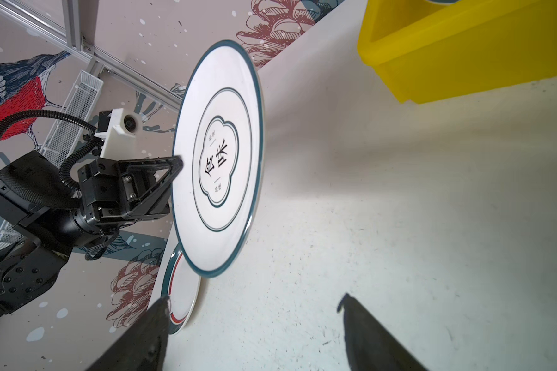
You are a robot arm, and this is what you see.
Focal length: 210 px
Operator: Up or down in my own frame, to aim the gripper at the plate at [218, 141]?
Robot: up
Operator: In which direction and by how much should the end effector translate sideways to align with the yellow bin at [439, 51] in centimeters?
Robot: right: 14.0cm
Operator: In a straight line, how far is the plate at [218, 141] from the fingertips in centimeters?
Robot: 13.4cm
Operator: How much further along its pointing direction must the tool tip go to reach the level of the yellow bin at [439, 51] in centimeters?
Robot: 12.2cm
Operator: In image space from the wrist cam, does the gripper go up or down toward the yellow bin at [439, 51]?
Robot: up
